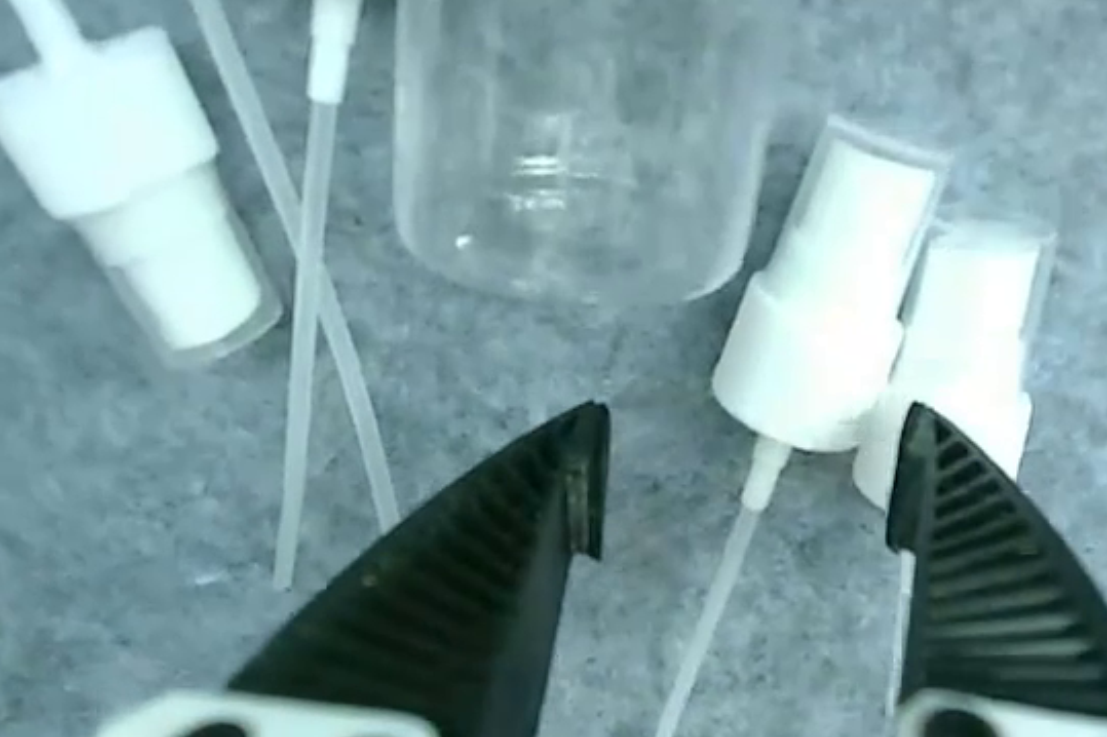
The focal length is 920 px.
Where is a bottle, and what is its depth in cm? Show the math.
Position in the image: (588, 70)
Endpoints: (401, 24), (785, 39)
Apparent size = sqrt((785 - 401)^2 + (39 - 24)^2) = 384 px
Real size ≈ 5.1 cm
Distance from the camera = focal length * real size / apparent size = 920 * 5.1 / 384 = 12.2 cm
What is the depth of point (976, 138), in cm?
12.8
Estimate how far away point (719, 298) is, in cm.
13.8
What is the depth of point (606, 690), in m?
0.168
